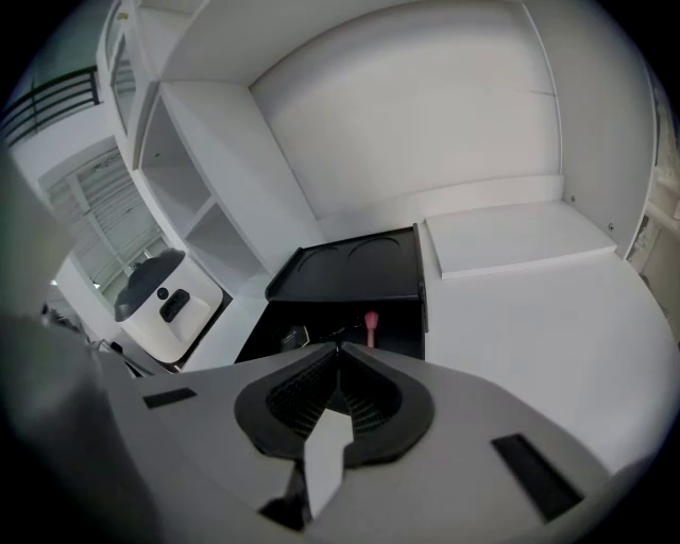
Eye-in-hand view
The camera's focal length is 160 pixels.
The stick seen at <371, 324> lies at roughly 20 cm from the camera.
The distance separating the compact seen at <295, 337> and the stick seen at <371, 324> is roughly 12 cm.
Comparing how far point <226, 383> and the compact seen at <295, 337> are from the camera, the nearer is point <226, 383>.
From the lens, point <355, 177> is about 36 cm away.
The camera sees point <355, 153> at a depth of 32 cm.
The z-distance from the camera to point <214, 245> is 42 cm.
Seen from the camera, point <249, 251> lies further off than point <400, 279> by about 36 cm.
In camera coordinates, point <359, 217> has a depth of 42 cm.
